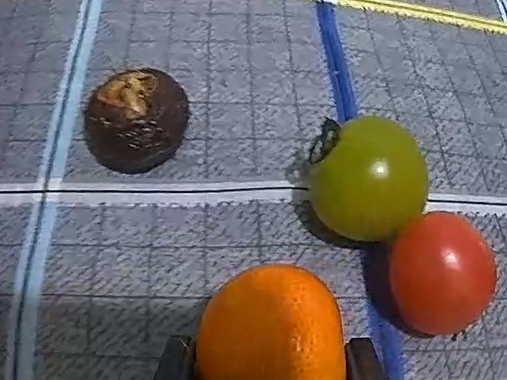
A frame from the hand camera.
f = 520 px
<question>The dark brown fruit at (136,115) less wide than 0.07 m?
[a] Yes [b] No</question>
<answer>a</answer>
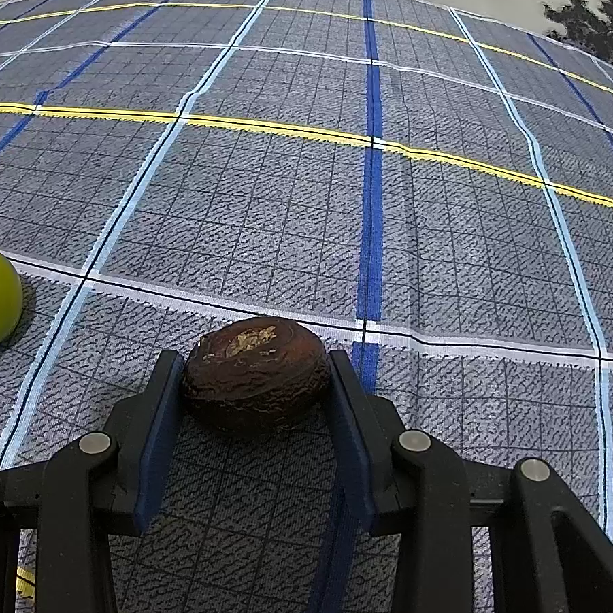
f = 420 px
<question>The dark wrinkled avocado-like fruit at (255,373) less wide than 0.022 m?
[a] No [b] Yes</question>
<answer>a</answer>
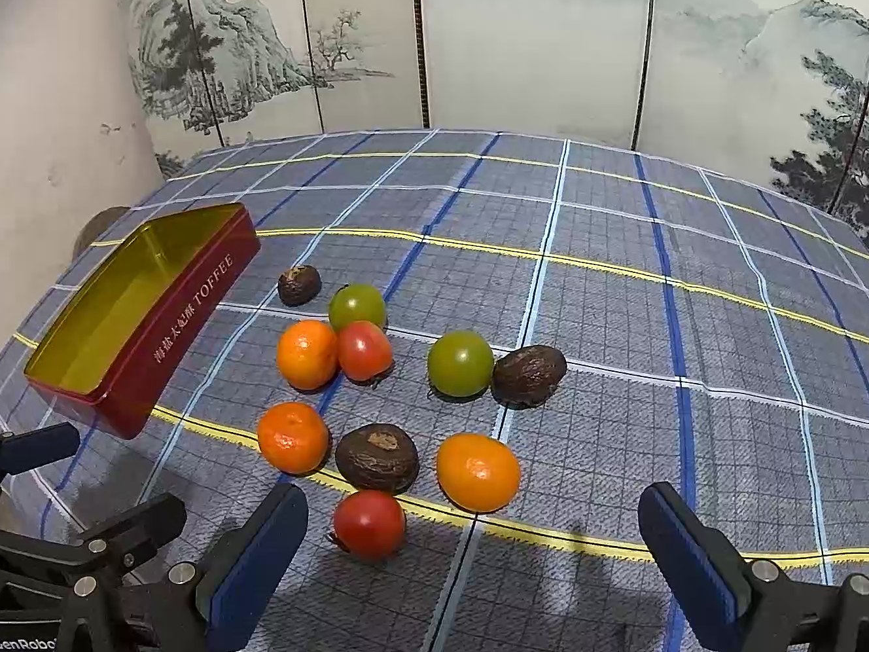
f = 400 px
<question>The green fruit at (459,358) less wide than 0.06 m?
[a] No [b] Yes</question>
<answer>b</answer>
